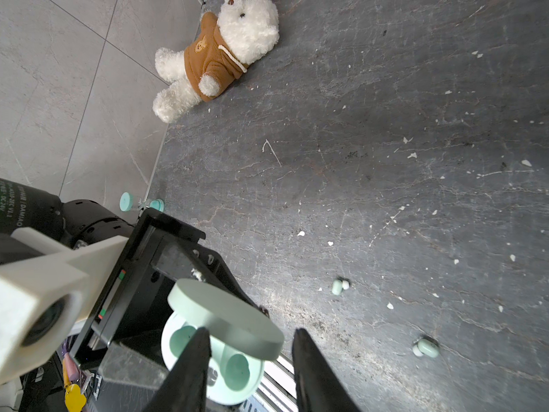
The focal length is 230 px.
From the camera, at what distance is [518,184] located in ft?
0.993

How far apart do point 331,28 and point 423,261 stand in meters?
0.409

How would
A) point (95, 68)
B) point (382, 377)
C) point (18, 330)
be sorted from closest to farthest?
1. point (18, 330)
2. point (382, 377)
3. point (95, 68)

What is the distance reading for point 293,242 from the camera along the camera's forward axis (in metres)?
0.419

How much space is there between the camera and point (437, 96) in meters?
0.352

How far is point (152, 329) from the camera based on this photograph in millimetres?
155

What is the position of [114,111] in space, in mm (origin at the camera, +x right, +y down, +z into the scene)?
(-437, -240, 587)

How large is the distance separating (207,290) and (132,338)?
67 millimetres

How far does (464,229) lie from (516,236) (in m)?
0.045

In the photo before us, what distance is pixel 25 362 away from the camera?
0.076m

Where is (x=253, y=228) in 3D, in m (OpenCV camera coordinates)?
(-0.046, 0.043, 0.460)

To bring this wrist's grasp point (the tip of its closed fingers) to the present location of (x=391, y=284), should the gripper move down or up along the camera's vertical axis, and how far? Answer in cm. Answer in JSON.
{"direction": "down", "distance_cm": 5.4}

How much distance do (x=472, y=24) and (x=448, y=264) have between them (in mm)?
309

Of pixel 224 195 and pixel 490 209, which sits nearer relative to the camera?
pixel 490 209

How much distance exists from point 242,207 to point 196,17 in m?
0.627

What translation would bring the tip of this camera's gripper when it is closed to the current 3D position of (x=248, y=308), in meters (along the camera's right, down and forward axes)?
(-0.004, 0.001, 0.030)

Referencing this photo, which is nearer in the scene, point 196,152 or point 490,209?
point 490,209

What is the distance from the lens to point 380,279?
1.148 feet

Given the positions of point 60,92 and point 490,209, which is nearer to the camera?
point 490,209

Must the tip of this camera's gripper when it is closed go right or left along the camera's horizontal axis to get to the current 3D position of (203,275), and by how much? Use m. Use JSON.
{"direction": "left", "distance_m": 0.033}

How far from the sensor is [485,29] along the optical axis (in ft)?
1.116

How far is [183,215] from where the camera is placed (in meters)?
0.559

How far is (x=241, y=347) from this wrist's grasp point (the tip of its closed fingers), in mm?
6

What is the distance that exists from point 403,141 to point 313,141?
0.458 ft

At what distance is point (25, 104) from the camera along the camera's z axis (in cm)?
44.3

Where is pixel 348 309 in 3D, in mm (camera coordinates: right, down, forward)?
(109, 148, 363)

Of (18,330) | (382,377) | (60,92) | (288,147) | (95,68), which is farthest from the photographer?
(95,68)
